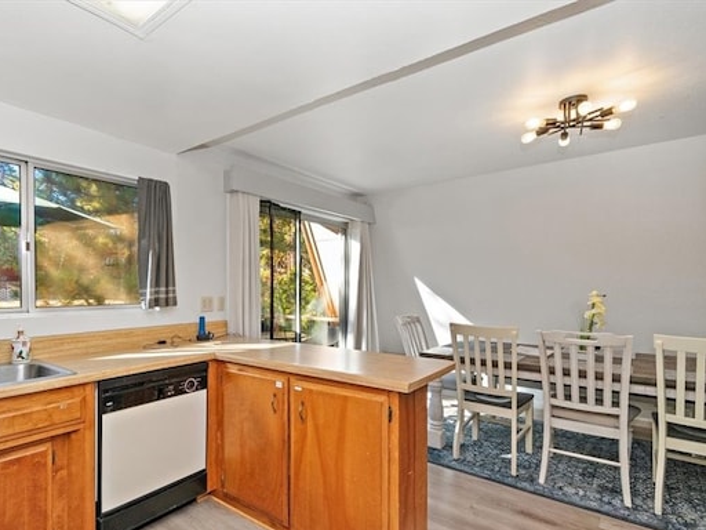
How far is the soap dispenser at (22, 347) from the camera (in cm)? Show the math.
Edge pixels: (21, 328), (21, 362)
True size ≈ 18.2 cm
Apparent size = 362 - 328 = 34 px
Focal length ≈ 390 px
Distance = focal length * true size / apparent size = 390 * 18.2 / 34 = 208.8 cm
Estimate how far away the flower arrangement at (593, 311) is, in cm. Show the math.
Edge pixels: (596, 290), (592, 332)
True size ≈ 32.0 cm
Apparent size = sqrt((596 - 592)^2 + (332 - 290)^2) = 42 px
Distance = focal length * true size / apparent size = 390 * 32.0 / 42 = 297.1 cm
